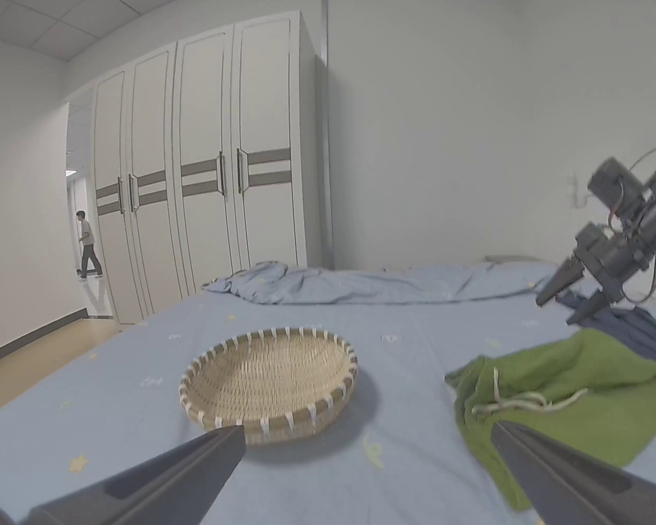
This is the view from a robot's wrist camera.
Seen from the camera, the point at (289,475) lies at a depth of 0.26 m.
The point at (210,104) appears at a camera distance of 1.42 m.
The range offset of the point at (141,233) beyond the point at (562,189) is 0.29 m.
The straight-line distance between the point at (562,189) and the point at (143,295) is 2.77 m.
